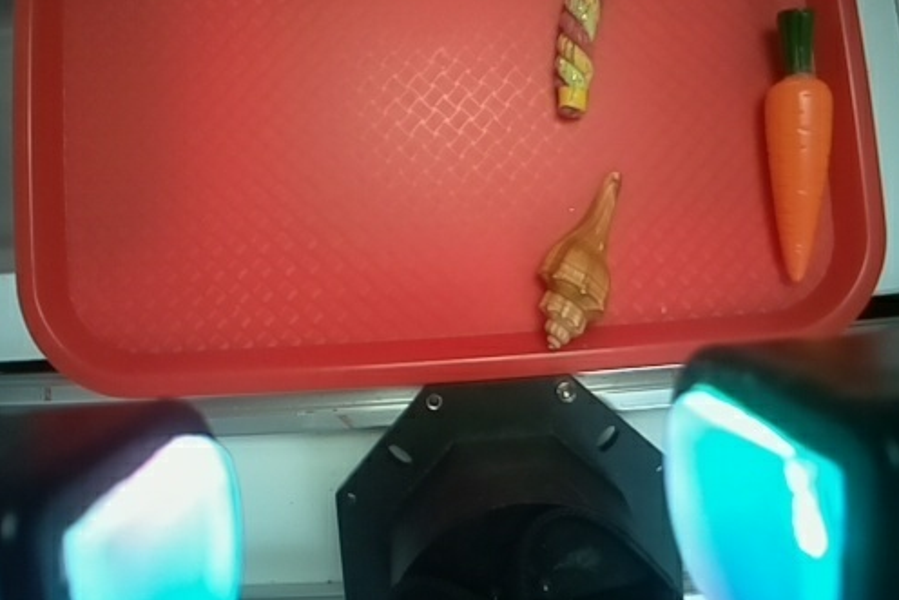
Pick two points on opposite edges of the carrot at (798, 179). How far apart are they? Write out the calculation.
Physical span ≈ 13.3 cm
Edges: (798, 9), (798, 281)
Span in the image = 281 - 9 = 272 px
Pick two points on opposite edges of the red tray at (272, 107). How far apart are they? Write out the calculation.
Physical span ≈ 42.0 cm
Edges: (12, 99), (859, 52)
Span in the image = sqrt((859 - 12)^2 + (99 - 52)^2) = 848 px
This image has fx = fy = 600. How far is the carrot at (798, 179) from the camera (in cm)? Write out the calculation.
Depth = focal length * physical span / span in the image = 600 * 13.3 / 272 = 29.3 cm
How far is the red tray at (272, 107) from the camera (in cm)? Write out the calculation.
Depth = focal length * physical span / span in the image = 600 * 42.0 / 848 = 29.7 cm
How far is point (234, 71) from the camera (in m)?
0.298
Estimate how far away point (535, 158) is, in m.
0.294
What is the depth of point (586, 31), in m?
0.287
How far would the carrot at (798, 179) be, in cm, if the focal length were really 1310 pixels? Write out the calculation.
Depth = focal length * physical span / span in the image = 1310 * 13.3 / 272 = 64.1 cm
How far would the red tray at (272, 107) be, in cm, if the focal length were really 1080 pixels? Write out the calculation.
Depth = focal length * physical span / span in the image = 1080 * 42.0 / 848 = 53.5 cm
